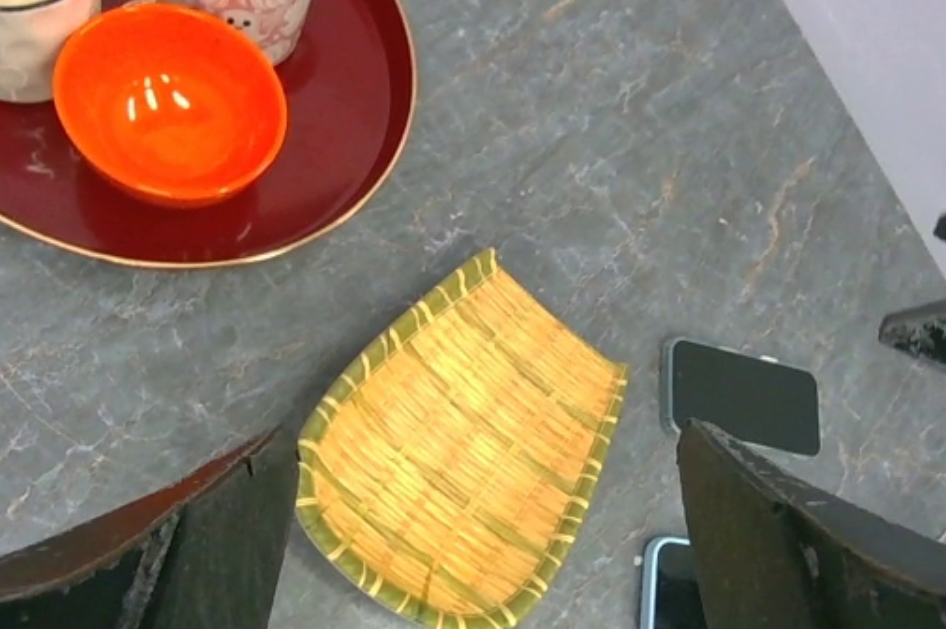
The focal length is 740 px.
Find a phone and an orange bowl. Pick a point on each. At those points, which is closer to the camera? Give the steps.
Phone: pixel (757, 399), depth ≈ 56.1 cm
Orange bowl: pixel (171, 100), depth ≈ 40.1 cm
Depths: 40.1 < 56.1
Closer to the camera: orange bowl
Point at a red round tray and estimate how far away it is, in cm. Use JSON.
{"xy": [8, 158], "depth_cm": 38.6}
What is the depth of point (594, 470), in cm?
45.6
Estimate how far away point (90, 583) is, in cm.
7.4
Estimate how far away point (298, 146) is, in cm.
45.9
